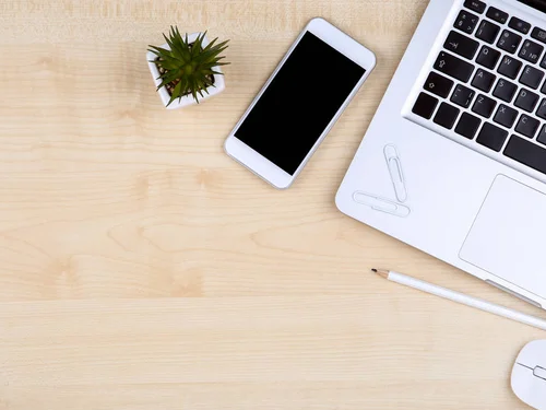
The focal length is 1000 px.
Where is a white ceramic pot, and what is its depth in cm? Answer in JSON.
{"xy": [189, 96], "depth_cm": 82.7}
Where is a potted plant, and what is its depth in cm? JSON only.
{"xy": [187, 68], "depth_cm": 78.7}
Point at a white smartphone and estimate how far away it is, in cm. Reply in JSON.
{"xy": [299, 104], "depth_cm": 83.5}
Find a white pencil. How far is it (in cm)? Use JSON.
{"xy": [478, 304], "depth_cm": 82.5}
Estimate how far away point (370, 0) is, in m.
0.846
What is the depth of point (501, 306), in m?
0.826
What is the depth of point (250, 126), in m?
0.836
